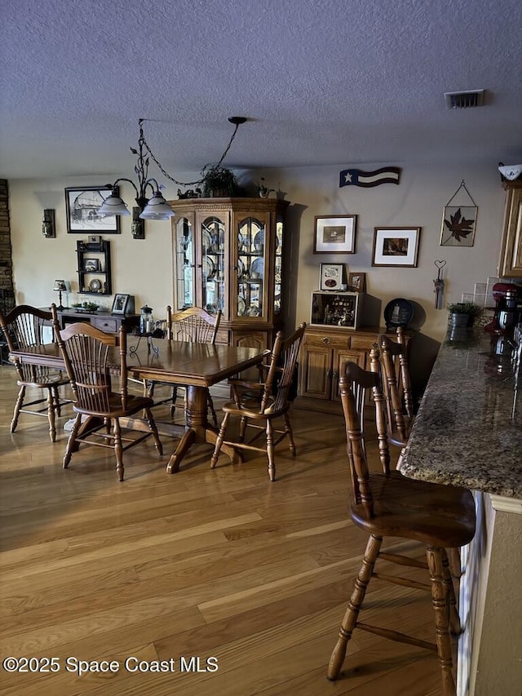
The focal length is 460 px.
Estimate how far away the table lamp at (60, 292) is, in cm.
580.9
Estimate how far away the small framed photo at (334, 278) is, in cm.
456.6
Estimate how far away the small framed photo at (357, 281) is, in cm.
453.5
